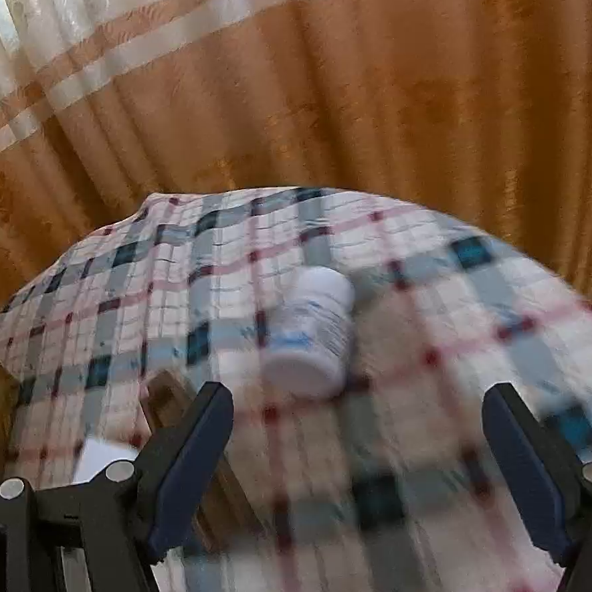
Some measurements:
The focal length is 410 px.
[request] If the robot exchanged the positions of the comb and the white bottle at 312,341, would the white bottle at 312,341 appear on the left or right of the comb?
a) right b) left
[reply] b)
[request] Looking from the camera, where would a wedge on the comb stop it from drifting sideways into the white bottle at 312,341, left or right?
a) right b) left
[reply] a)
